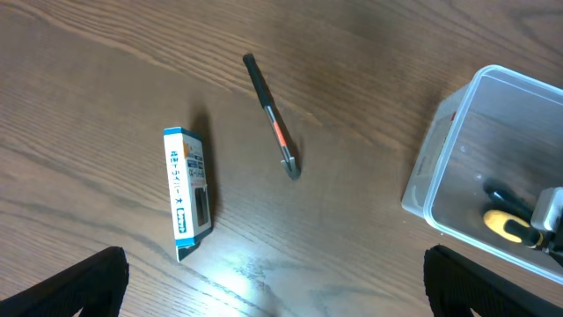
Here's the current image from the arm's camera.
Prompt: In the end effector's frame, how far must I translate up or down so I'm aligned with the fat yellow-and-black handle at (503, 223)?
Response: The gripper's vertical error to the fat yellow-and-black handle at (503, 223), expressed in its own frame, is 15.4 cm down.

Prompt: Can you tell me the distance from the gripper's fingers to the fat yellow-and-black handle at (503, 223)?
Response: Distance from the claw tips to the fat yellow-and-black handle at (503, 223) is estimated at 37.9 cm.

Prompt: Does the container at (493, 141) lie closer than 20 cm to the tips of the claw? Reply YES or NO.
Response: NO

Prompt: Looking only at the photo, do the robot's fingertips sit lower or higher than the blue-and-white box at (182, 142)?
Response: The robot's fingertips are lower in the photo.

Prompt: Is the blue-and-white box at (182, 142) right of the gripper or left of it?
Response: To grasp the blue-and-white box at (182, 142), the jaws have to slide left.

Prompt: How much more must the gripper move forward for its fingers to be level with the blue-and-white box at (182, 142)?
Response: Along the tool axis, the blue-and-white box at (182, 142) sits beyond the tool tip by 22.5 cm.

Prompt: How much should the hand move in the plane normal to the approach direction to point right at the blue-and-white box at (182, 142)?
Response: The in-plane displacement from the gripper axis to the blue-and-white box at (182, 142) amounts to 11.3 cm left and 5.2 cm down.

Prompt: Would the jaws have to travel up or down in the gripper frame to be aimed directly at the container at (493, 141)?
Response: For pointing at the container at (493, 141), the required vertical shift in the gripper frame is down.

